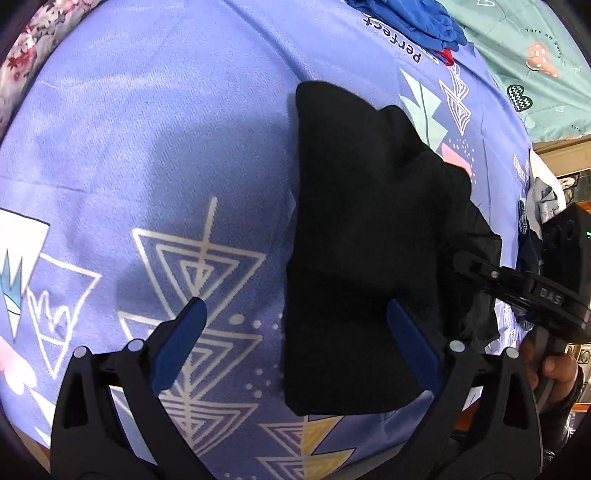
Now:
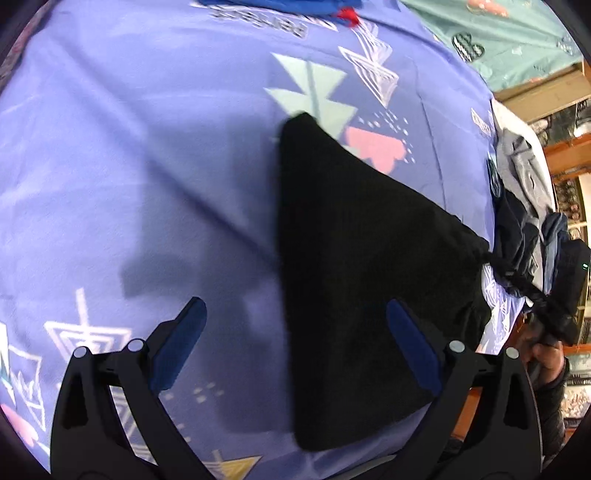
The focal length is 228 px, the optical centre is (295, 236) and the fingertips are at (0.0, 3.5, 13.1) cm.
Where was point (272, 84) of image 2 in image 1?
[402, 92]
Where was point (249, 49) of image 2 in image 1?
[384, 58]
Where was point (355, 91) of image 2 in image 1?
[446, 116]
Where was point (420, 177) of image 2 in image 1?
[478, 196]
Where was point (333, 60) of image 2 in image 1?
[434, 87]
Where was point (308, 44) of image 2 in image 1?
[420, 69]
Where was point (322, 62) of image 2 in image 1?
[427, 87]
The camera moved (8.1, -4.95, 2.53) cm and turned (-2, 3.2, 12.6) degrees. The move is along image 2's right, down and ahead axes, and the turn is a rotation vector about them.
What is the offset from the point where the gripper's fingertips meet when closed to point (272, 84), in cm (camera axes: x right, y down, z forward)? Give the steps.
In image 1: (402, 92)
Lens distortion: too large to triangulate
Estimated depth ≈ 15.1 cm
Right of the camera ≈ -1.8 cm
Down from the camera ≈ -12.1 cm
Offset = (right, down, depth) − fingertips = (-1.8, -12.1, 15.1) − (0.0, 3.5, 13.1) = (-1.8, -15.6, 2.0) cm
Is that point where the fingertips would close? no
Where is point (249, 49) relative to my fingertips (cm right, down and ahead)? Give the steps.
In image 1: (384, 58)
Lens distortion: too large to triangulate
Estimated depth ≈ 14.1 cm
Right of the camera ≈ -3.8 cm
Down from the camera ≈ -15.8 cm
Offset = (right, down, depth) − fingertips = (-3.8, -15.8, 14.1) − (0.0, 3.5, 13.1) = (-3.8, -19.3, 1.0) cm
Is that point where the fingertips would close? no
